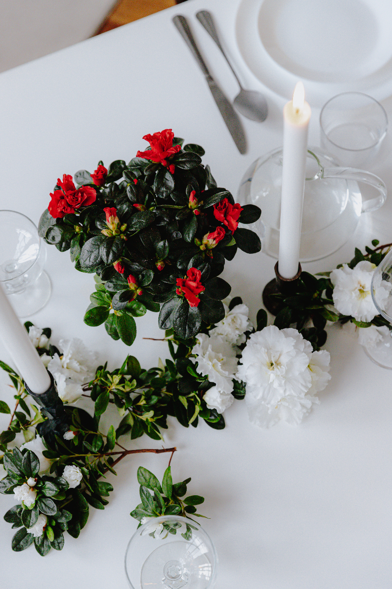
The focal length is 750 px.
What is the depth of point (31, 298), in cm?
94.1
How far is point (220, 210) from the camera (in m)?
0.744
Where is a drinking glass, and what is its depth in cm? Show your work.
Position in the image: (353, 127)
Edge pixels: (351, 92), (354, 167)
Apparent size = sqrt((354 - 351)^2 + (167 - 92)^2) = 75 px
True size: about 9.7 cm
Distance = focal length * true size / apparent size = 750 * 9.7 / 75 = 97.0 cm
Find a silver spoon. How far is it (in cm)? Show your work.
Position in the image: (244, 97)
Edge pixels: (200, 11), (261, 121)
Apparent size = sqrt((261 - 200)^2 + (121 - 11)^2) = 126 px
True size: about 16.8 cm
Distance = focal length * true size / apparent size = 750 * 16.8 / 126 = 100.0 cm
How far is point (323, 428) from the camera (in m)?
0.858
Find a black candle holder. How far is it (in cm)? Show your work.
Position in the image: (50, 413)
Edge pixels: (47, 373), (55, 441)
Apparent size = sqrt((55 - 47)^2 + (441 - 373)^2) = 68 px
True size: about 7.4 cm
Distance = focal length * true size / apparent size = 750 * 7.4 / 68 = 81.6 cm
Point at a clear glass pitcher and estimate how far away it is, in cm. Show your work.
Position in the image: (319, 201)
Edge pixels: (238, 198), (381, 205)
Apparent size = sqrt((381 - 238)^2 + (205 - 198)^2) = 143 px
True size: about 17.3 cm
Distance = focal length * true size / apparent size = 750 * 17.3 / 143 = 90.7 cm
